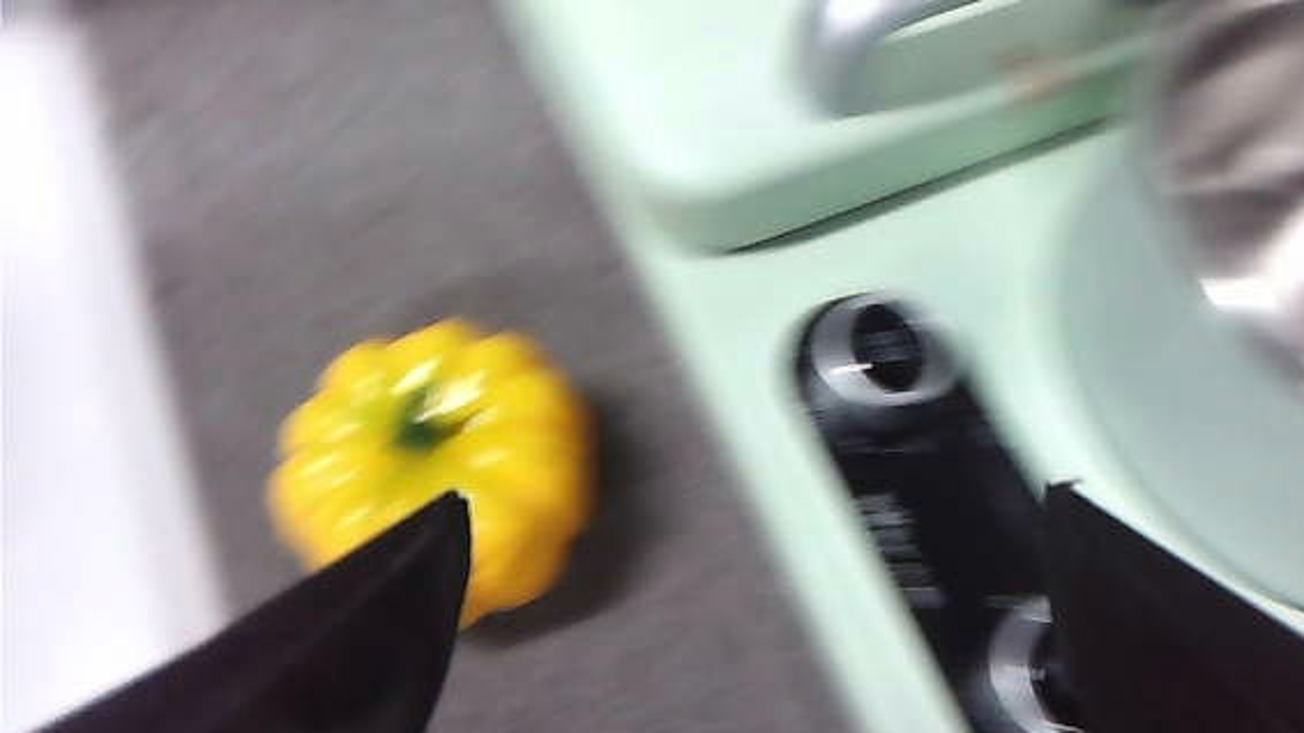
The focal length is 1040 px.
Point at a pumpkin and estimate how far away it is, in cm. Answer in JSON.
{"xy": [434, 455], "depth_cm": 27.0}
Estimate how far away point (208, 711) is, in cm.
7.7
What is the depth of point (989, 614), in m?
0.249
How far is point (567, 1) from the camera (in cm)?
30.5
